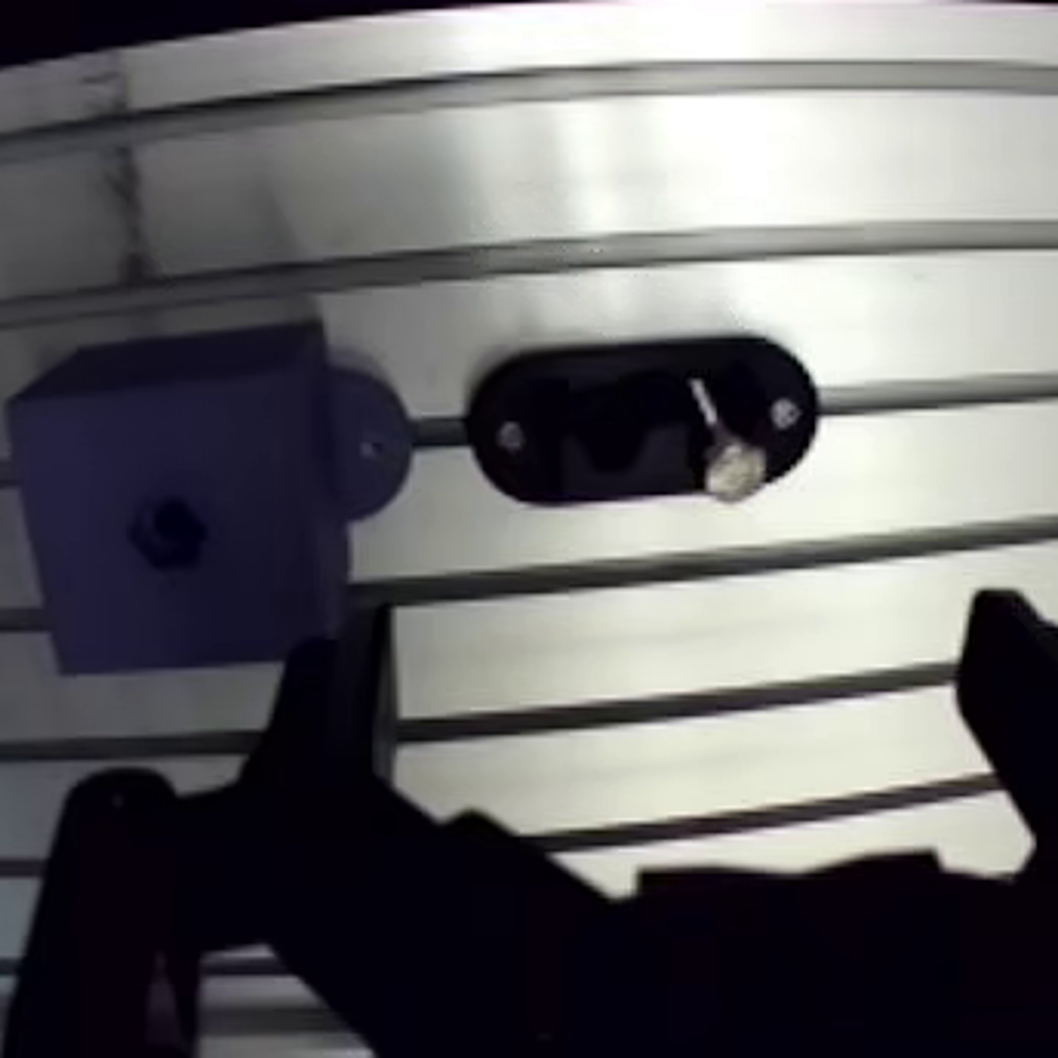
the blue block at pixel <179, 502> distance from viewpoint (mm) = 290
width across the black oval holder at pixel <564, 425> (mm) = 46
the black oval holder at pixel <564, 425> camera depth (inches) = 13
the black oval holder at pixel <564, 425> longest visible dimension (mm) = 104
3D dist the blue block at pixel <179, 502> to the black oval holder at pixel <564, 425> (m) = 0.11
